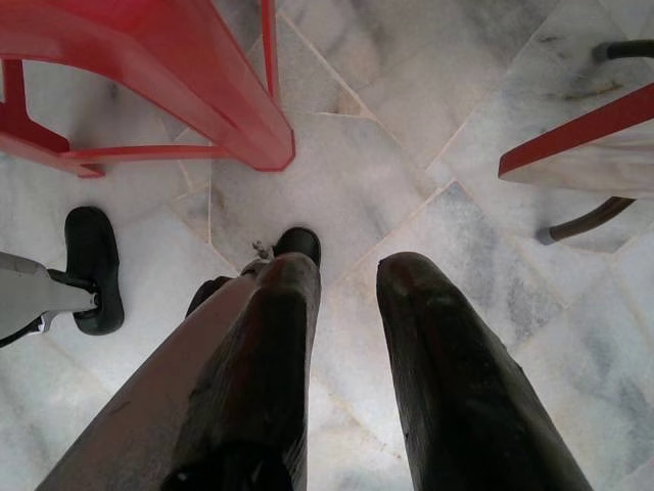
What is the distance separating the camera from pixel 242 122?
40.6 centimetres

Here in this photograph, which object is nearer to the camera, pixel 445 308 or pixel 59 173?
pixel 445 308

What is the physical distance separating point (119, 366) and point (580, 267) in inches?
30.05

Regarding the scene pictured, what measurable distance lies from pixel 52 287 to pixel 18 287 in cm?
7.6

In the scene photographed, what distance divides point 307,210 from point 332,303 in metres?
0.153

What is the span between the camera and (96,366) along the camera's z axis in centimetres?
66.9

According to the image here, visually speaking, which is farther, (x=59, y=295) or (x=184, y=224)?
(x=184, y=224)

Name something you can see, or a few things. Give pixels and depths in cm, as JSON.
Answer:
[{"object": "floor", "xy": [409, 153], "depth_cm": 64.3}]

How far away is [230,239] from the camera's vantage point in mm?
649

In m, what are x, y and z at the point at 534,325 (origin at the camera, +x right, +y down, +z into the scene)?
(0.339, 0.138, 0.667)

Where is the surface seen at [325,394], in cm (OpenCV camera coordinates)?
(-0.1, 24.9, 66.9)

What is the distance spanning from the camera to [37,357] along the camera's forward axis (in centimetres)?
66.9

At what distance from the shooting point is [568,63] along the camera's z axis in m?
0.627

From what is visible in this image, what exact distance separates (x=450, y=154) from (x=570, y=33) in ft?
0.833

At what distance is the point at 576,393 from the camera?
0.675 m

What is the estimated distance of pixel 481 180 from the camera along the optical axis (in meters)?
0.647

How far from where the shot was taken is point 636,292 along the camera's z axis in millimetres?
662
